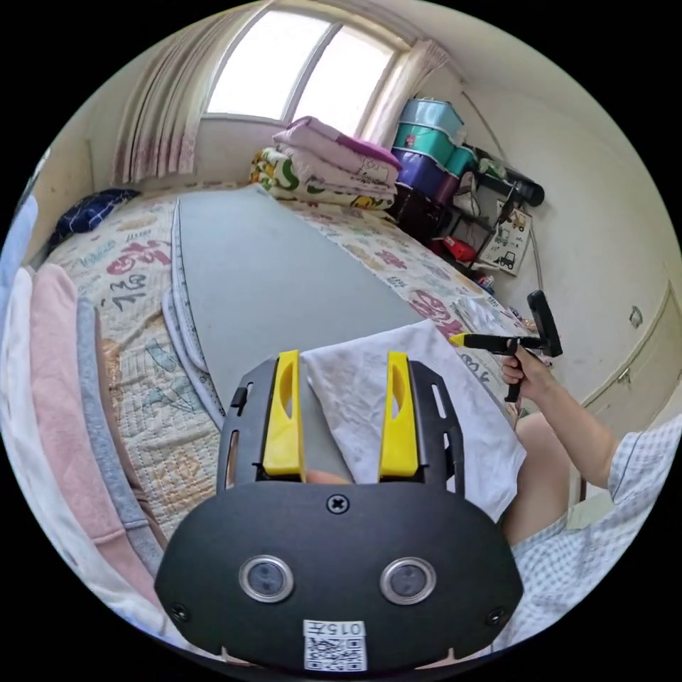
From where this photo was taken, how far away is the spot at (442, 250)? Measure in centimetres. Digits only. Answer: 166.9
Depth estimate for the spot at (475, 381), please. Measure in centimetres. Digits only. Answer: 37.1
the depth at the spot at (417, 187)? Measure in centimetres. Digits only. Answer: 133.2
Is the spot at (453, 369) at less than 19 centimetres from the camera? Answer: no
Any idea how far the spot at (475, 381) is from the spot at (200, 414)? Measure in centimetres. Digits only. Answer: 49.0
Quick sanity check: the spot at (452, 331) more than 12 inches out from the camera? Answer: yes
